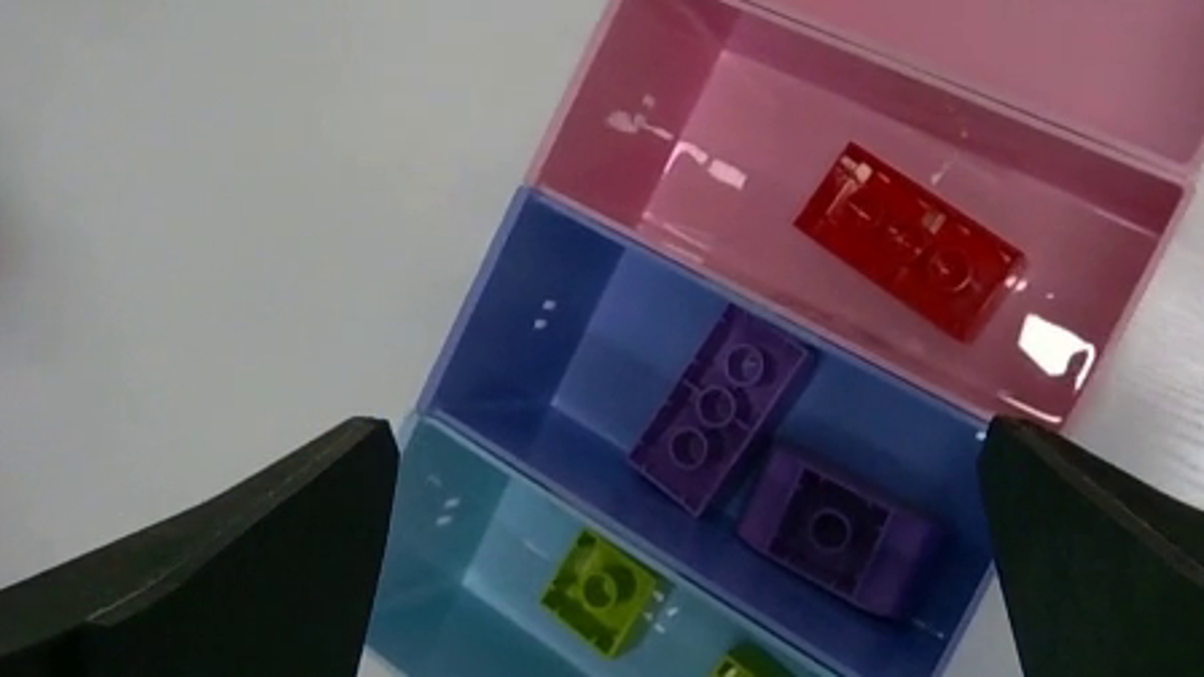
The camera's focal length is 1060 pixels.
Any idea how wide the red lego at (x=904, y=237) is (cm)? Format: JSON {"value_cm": 3.1}
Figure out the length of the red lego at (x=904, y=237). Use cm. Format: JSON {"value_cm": 6.5}
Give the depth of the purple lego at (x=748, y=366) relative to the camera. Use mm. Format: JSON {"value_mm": 342}
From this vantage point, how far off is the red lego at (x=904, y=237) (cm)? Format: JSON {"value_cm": 32.3}
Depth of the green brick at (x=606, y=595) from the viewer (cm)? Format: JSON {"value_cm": 34.9}
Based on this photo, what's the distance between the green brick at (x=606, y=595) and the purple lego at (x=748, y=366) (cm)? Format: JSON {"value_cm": 8.9}
